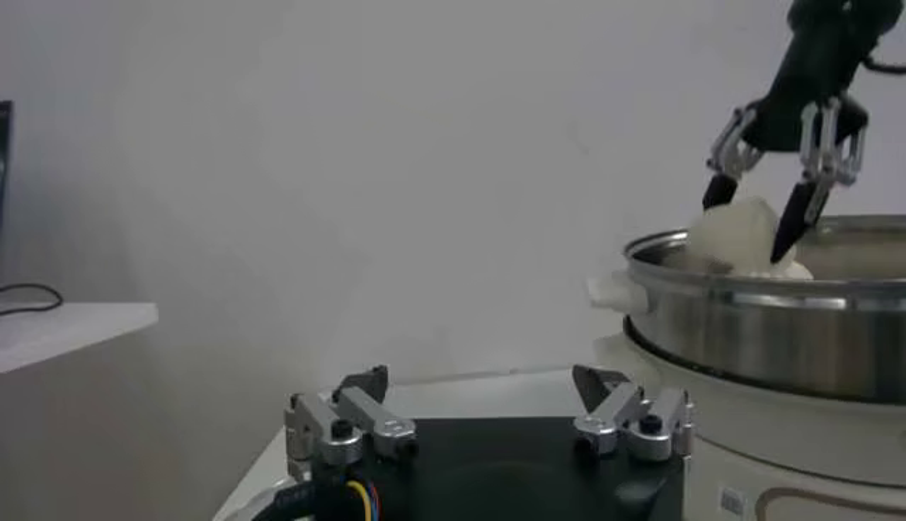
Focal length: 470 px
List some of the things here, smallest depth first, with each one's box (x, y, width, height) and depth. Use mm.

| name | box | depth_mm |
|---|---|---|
| metal steamer basket | [624, 215, 282, 188] | 256 |
| white electric steamer pot | [589, 215, 317, 272] | 270 |

